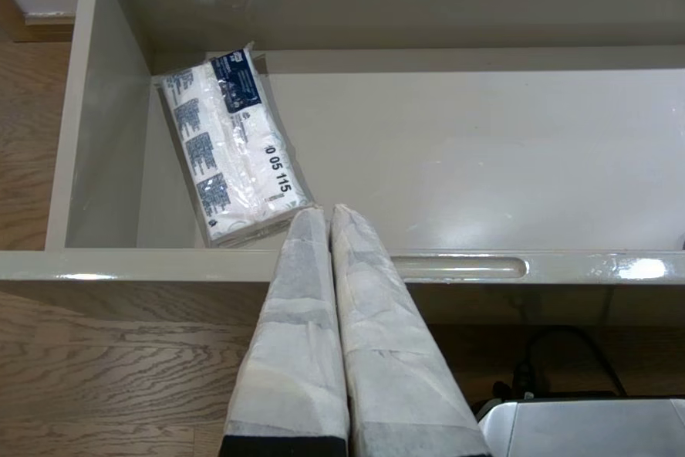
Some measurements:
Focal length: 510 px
| the plastic wrap at 252,195 width | 10 centimeters |
| physical length of the plastic wrap at 252,195 | 19 centimeters |
| camera-to-plastic wrap at 252,195 distance | 49 centimeters |
